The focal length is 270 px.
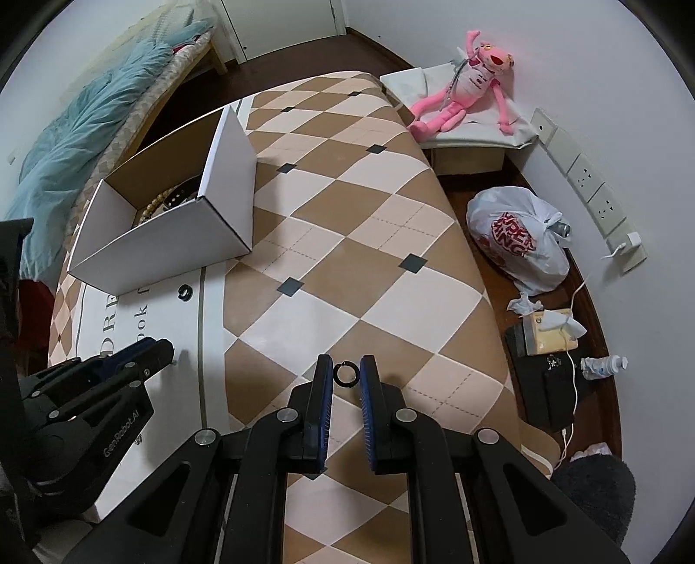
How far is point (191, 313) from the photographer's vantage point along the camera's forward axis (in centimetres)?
18.4

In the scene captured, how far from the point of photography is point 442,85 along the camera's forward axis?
24.06 inches

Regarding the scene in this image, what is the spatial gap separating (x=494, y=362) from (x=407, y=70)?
3.091 ft

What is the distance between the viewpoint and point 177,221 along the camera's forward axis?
0.460 feet

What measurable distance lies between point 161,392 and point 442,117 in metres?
0.764

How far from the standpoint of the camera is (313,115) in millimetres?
250

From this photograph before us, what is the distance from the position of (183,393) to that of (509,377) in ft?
0.743

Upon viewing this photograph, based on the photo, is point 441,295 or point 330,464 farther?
point 441,295

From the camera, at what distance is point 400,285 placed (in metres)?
0.167

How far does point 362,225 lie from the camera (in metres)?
0.186

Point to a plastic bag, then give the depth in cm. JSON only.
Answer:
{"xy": [517, 243], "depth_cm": 44.8}

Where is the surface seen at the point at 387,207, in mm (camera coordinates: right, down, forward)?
(31, -64, 188)

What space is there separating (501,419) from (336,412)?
0.101 metres

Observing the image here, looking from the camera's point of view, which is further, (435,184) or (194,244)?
(435,184)

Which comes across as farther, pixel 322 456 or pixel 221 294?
pixel 221 294

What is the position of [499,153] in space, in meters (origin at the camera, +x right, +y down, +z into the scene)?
(0.417, -0.383, 0.564)

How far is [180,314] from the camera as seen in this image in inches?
7.29

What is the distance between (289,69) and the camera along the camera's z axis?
47.84 inches

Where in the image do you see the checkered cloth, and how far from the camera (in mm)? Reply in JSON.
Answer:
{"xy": [369, 226], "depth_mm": 185}

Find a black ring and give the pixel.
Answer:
[346, 374]

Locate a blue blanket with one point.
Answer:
[87, 143]
